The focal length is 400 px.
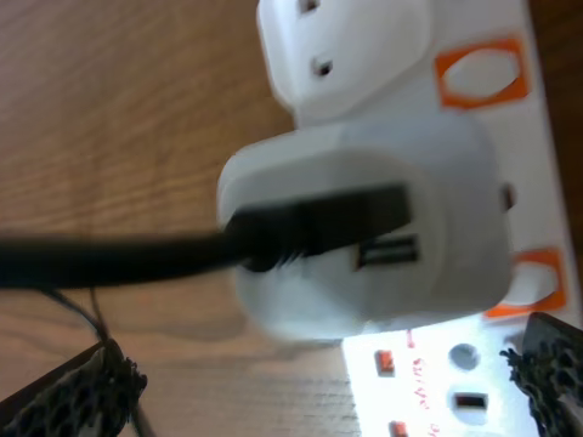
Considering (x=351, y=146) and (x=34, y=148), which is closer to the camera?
(x=351, y=146)

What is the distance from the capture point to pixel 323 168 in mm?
82

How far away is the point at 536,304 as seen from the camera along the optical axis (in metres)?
0.098

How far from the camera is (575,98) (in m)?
0.105

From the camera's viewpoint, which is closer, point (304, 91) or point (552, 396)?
point (552, 396)

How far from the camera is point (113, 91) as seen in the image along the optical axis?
19.3cm

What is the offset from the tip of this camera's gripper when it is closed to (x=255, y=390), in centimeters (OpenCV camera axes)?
(-2.0, 4.2, 8.1)

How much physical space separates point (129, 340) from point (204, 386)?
0.052m

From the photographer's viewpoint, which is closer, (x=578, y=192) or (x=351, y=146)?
(x=351, y=146)

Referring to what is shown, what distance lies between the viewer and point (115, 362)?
0.088 metres

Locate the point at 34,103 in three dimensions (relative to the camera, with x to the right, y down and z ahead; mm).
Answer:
(-143, -64, 224)

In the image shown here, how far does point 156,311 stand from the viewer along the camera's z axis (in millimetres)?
200

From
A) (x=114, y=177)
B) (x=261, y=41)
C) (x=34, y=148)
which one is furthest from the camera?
(x=34, y=148)

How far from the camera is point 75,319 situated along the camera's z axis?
9.18 inches

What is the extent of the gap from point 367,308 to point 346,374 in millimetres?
83

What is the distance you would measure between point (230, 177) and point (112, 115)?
12.9 cm

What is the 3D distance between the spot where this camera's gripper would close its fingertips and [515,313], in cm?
5.5

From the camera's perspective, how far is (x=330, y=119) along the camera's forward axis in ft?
0.368

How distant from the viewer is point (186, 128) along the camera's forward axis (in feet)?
0.573

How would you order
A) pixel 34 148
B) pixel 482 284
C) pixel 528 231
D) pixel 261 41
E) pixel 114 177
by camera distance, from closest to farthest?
pixel 482 284 → pixel 528 231 → pixel 261 41 → pixel 114 177 → pixel 34 148

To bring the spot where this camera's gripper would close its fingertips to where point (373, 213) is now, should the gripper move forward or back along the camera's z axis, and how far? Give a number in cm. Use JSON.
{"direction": "back", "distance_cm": 3.7}

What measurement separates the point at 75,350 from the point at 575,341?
25.1 cm

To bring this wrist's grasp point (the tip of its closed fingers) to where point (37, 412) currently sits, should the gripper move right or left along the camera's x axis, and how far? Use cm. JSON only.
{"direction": "left", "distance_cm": 4.6}

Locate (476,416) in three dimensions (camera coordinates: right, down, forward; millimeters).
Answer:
(51, 55, 106)

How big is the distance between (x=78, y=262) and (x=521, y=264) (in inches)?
3.96

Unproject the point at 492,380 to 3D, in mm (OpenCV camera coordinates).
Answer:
(54, 44, 104)

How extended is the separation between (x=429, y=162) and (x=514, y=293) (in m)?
0.051
